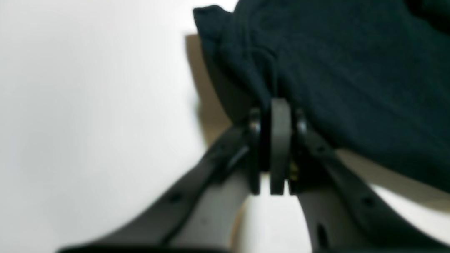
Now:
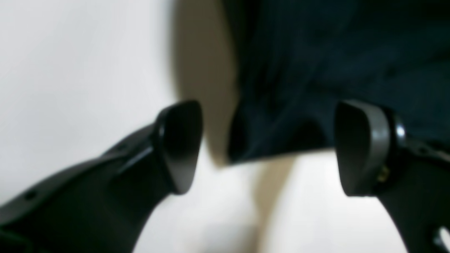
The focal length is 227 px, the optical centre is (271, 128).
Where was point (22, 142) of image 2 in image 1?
out of view
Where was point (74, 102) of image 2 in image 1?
out of view
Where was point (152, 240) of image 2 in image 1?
out of view
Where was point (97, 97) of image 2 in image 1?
out of view
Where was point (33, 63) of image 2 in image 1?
out of view
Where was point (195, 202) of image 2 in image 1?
out of view
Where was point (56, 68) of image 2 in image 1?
out of view
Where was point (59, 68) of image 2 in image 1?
out of view
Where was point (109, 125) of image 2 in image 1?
out of view
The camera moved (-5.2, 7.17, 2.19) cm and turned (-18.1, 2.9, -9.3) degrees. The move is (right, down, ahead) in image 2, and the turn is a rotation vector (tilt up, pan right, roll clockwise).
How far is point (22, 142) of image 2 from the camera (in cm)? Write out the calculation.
In image 1: out of view, so can't triangulate
Estimated depth ≈ 9.9 cm
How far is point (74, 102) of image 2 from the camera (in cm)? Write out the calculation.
In image 1: out of view, so can't triangulate
Estimated depth ≈ 10.3 cm
